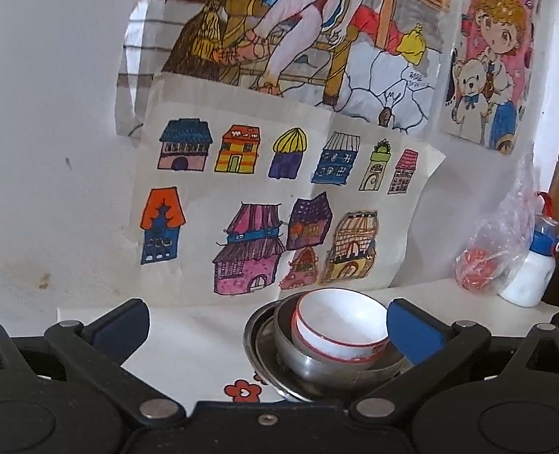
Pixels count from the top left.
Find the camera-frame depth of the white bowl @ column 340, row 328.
Around 0.312 meters.
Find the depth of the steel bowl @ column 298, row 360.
Around 0.281 meters.
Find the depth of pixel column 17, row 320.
Around 0.303 meters.
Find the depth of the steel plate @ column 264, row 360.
Around 0.296 meters.
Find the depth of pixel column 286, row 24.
Around 0.311 meters.
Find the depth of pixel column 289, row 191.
Around 0.386 meters.
